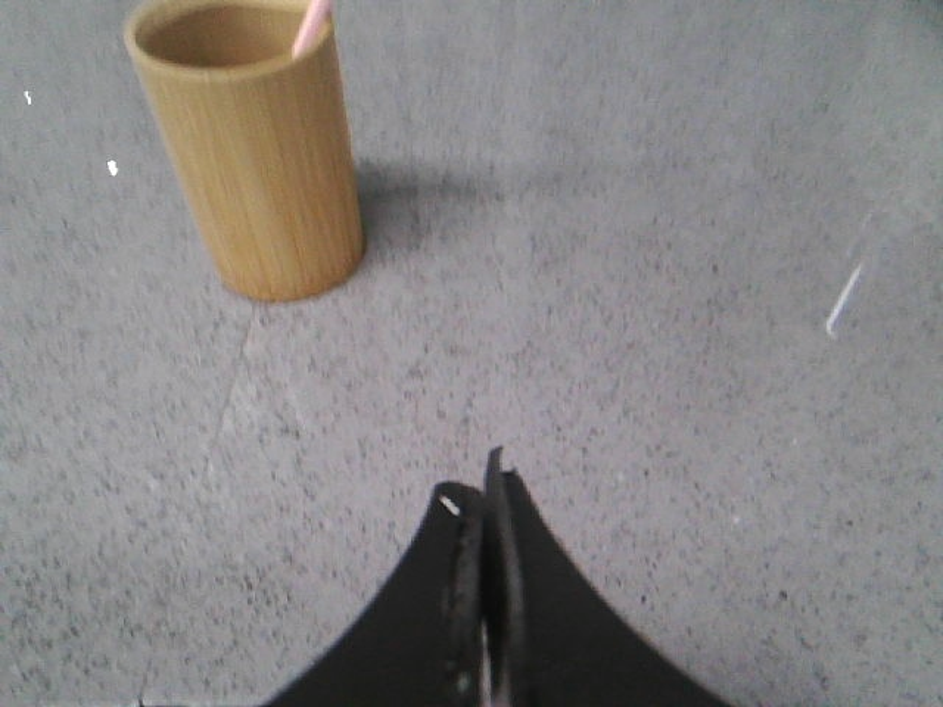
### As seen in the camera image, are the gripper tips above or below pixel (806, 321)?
Below.

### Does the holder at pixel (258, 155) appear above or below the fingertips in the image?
Above.

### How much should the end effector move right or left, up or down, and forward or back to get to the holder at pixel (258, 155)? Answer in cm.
Left by 9.0 cm / up by 3.6 cm / forward by 20.6 cm.

